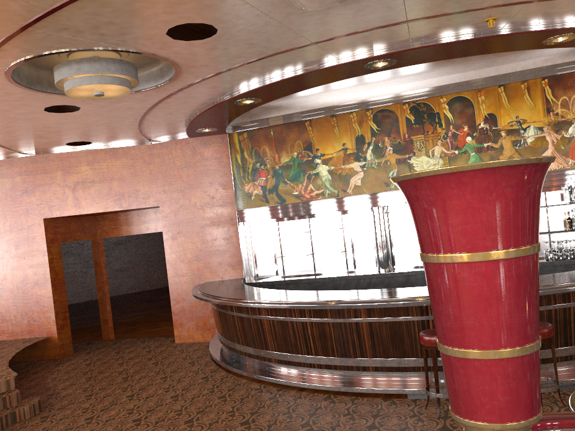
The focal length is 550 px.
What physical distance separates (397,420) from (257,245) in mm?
5060

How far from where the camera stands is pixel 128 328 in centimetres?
1210

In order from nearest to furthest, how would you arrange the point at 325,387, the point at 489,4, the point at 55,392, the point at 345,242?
the point at 489,4, the point at 325,387, the point at 55,392, the point at 345,242

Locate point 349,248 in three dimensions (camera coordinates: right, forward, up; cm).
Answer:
(102, 907, -54)

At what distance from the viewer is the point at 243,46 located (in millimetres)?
5188

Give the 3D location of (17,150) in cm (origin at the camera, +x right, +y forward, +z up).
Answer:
(-449, 918, 108)

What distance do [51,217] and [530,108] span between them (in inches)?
313

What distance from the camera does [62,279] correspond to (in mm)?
9782

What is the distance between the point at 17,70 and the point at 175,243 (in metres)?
4.68

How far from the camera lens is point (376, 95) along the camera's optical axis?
858 cm

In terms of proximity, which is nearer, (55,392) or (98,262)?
(55,392)

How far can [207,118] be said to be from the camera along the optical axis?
802 cm

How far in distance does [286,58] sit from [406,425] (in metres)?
3.76

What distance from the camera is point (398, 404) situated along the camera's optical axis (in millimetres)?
5449

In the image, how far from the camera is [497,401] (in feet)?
4.13

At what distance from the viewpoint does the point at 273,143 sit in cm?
926

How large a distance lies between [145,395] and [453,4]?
17.9ft

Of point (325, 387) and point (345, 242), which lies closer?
point (325, 387)

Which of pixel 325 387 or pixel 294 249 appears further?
pixel 294 249

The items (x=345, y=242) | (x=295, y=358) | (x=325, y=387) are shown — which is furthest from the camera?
(x=345, y=242)

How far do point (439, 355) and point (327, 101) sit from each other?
469cm

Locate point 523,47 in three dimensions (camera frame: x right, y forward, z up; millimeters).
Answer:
(2588, 6085, 1839)

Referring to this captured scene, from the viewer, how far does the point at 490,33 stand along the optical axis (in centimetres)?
555
